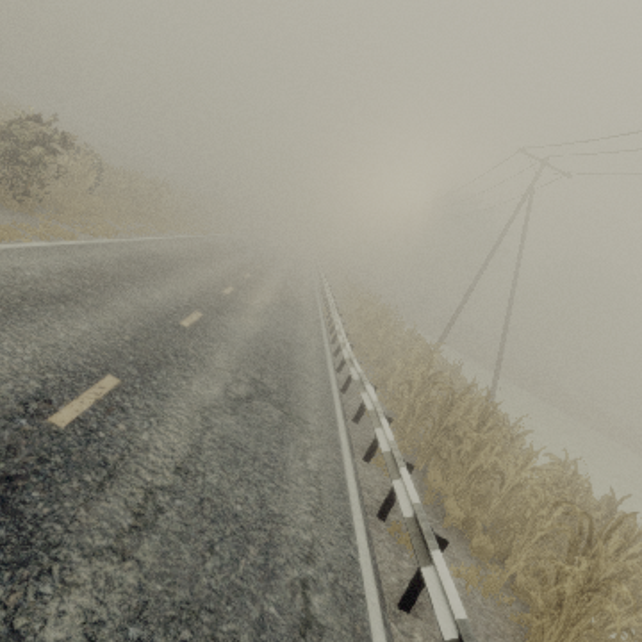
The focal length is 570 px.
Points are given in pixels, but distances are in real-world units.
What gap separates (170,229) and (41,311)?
66.4ft

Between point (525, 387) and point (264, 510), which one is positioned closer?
point (264, 510)

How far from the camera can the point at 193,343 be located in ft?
35.3

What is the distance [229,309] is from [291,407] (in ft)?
18.6

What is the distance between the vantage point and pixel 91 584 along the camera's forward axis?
4164 mm

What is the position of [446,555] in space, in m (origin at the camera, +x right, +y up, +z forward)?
(1.80, -3.32, 8.51)

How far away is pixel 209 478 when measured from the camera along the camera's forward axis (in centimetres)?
641

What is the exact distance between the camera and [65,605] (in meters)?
3.88

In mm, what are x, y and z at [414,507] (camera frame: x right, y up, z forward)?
(1065, -2087, 6696)

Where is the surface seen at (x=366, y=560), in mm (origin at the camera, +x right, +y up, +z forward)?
(519, -2697, 6772)

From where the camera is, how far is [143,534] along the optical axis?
16.2 ft

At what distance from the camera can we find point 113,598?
13.6 ft

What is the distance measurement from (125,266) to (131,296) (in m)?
2.82

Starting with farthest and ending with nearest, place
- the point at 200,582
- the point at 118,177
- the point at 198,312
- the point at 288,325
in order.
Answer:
the point at 118,177
the point at 288,325
the point at 198,312
the point at 200,582

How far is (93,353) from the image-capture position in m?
7.88

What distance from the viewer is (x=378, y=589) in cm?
640

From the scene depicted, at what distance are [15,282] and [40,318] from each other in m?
1.40

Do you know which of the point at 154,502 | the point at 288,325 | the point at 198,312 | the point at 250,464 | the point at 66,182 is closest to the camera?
the point at 154,502

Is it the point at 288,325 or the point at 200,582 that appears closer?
the point at 200,582

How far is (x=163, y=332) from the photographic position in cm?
1039

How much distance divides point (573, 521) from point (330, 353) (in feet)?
28.7

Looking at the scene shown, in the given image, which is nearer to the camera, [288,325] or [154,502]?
[154,502]
